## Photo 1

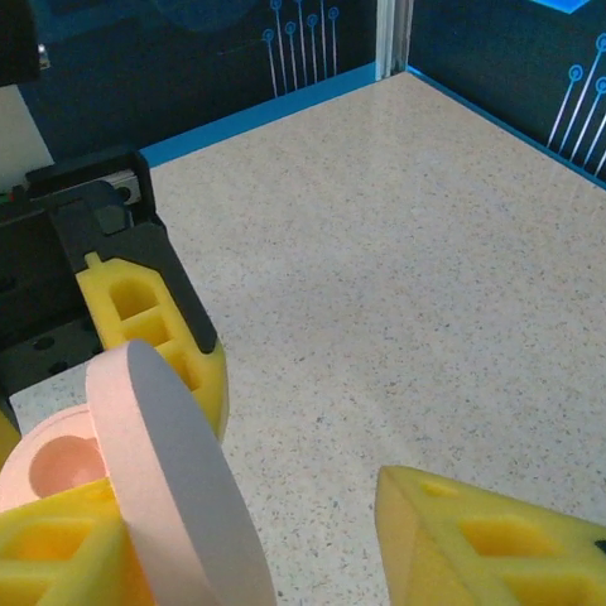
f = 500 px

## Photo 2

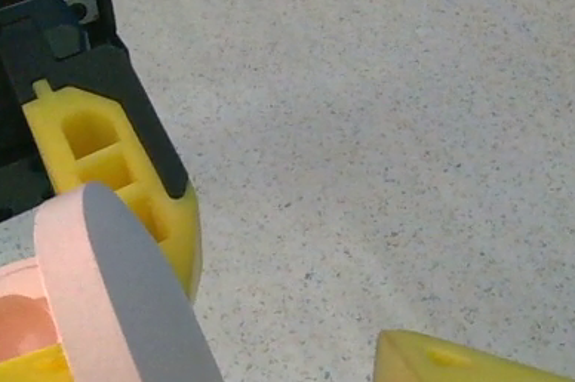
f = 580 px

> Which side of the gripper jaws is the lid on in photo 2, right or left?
Left.
